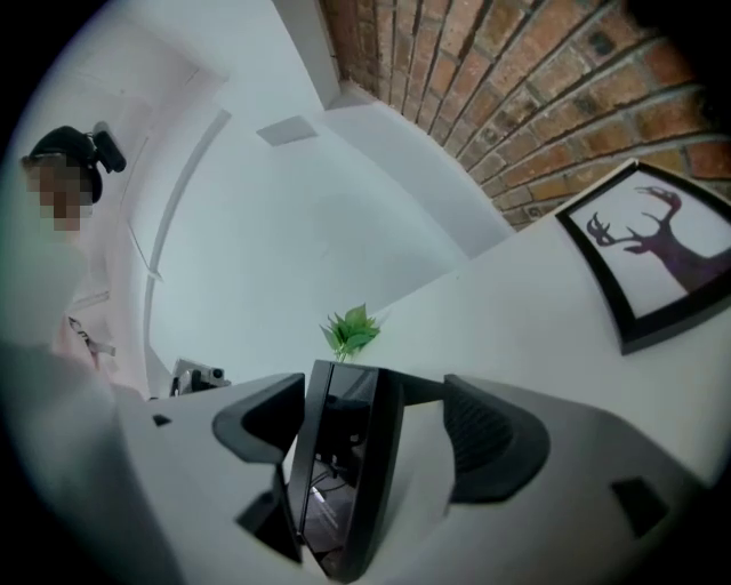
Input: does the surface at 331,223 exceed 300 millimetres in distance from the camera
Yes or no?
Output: Yes.
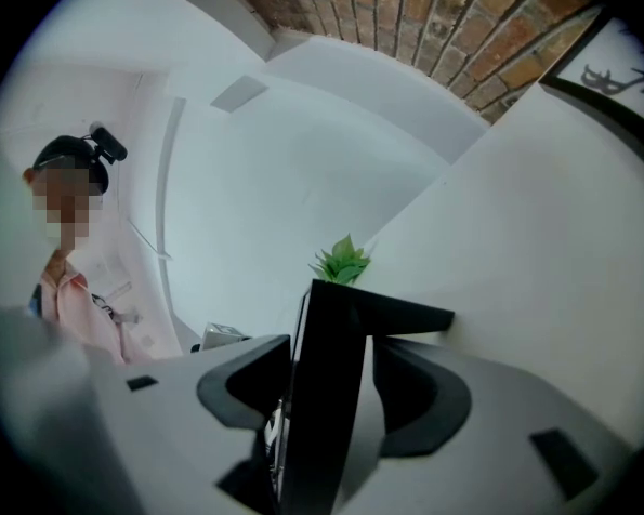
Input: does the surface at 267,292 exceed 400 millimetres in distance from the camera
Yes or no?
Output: Yes.
